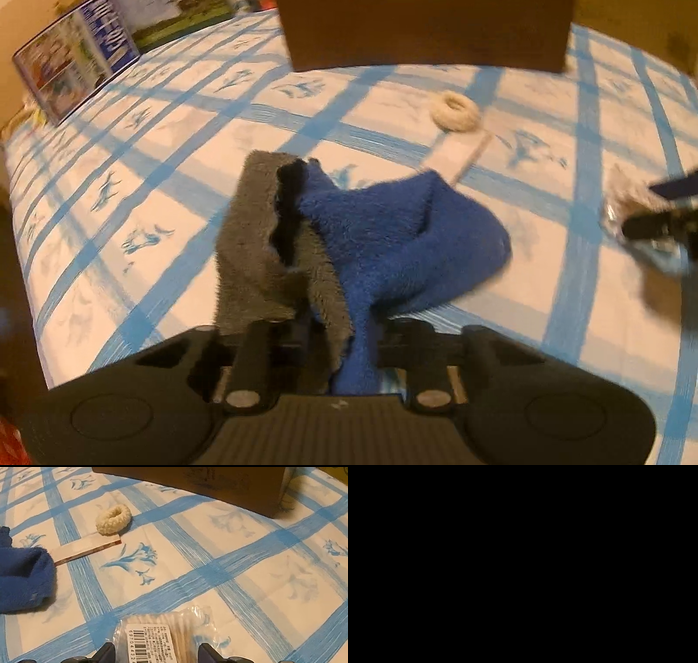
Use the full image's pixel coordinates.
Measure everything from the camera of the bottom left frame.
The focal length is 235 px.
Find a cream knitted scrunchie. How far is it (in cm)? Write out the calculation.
Pixel: (114, 519)
Endpoints: (96, 529), (131, 511)
Apparent size = √((131 - 96)² + (529 - 511)²) = 39 px
Physical size ≈ 4.6 cm
Depth = focal length · physical size / apparent size = 235 · 4.6 / 39 = 27.7 cm
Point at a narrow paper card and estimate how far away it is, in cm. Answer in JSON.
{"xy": [85, 549], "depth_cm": 25.5}
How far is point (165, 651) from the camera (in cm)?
13.6
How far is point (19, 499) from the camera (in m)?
0.38
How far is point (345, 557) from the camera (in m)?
0.21
